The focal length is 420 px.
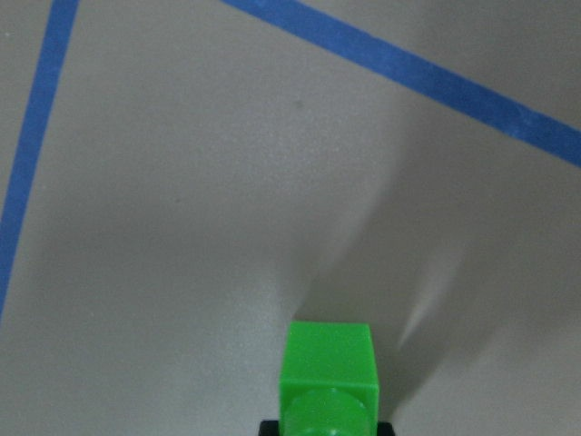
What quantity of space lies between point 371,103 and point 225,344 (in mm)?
113

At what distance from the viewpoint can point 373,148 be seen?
0.478ft

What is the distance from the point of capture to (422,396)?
0.547 feet

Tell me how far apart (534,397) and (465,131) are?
105mm

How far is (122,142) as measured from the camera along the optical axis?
0.161 meters

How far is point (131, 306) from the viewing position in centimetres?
17.9

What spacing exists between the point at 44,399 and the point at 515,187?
0.225m

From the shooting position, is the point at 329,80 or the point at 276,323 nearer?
the point at 329,80

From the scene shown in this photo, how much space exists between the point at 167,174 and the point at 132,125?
22 millimetres

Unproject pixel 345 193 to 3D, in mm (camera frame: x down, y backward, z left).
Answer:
(-8, -151, -19)

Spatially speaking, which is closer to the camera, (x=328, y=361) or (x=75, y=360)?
(x=328, y=361)

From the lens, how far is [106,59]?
0.504 feet

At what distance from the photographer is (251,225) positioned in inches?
6.32

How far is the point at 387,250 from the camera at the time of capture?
15.4cm

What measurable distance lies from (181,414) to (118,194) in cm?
10.2

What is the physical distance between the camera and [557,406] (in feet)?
0.523

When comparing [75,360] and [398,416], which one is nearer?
[398,416]

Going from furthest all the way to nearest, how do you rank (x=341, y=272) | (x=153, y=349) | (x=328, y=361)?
(x=153, y=349)
(x=341, y=272)
(x=328, y=361)

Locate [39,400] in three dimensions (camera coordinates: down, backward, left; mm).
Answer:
(88, -201, 121)

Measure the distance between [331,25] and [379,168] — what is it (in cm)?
5.0

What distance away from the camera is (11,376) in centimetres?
20.0

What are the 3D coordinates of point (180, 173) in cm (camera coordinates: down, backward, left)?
(-1.6, -16.0, 4.3)

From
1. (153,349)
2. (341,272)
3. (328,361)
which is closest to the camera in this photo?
(328,361)
